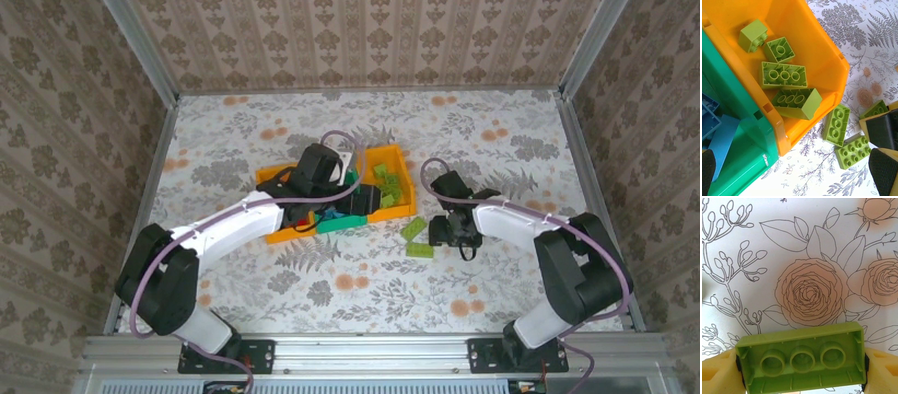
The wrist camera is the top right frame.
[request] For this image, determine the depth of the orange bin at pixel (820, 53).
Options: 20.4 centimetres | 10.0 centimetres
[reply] 20.4 centimetres
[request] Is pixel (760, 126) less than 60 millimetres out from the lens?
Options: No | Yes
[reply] No
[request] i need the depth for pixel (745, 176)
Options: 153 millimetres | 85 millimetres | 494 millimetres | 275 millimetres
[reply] 153 millimetres
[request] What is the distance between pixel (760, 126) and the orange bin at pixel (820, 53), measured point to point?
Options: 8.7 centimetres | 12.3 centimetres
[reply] 12.3 centimetres
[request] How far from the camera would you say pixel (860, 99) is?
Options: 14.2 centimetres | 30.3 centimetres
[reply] 30.3 centimetres
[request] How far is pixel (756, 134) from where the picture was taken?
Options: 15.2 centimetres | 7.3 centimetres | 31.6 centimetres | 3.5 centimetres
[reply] 15.2 centimetres
